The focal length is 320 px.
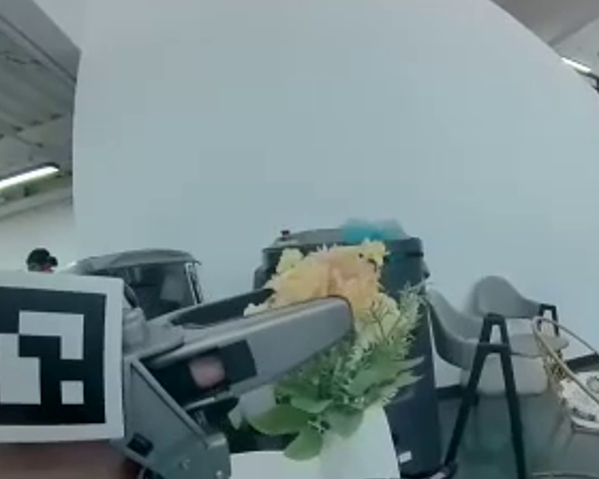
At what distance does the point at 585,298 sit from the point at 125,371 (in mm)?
2696

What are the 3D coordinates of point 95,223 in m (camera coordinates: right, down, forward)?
(-1.069, -0.120, 1.687)

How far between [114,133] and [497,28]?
238.0 centimetres

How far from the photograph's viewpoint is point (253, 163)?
1712mm

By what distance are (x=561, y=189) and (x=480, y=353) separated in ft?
5.31

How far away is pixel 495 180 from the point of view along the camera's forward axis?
176.1 cm

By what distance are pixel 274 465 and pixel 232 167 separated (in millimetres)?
1478

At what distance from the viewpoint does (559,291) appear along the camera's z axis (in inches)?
68.71

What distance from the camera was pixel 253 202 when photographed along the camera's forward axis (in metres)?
1.70

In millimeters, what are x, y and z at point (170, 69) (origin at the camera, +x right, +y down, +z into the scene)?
(-706, -910, 1734)

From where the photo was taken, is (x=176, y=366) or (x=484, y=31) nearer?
(x=176, y=366)

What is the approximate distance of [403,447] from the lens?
92.9 centimetres

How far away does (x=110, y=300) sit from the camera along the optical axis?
5.04 inches

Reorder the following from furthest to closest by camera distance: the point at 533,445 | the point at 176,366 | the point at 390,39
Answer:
1. the point at 390,39
2. the point at 533,445
3. the point at 176,366

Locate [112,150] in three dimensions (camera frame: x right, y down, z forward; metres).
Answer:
(-0.981, -0.485, 1.709)

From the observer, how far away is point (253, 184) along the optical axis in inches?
67.07

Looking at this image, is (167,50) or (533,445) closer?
(533,445)

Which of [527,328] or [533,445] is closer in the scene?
[533,445]

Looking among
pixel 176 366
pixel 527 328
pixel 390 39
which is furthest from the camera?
pixel 390 39

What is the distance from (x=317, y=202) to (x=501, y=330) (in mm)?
1135

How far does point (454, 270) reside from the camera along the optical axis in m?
1.71

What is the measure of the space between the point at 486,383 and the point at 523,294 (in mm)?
1075

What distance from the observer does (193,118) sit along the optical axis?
67.69 inches
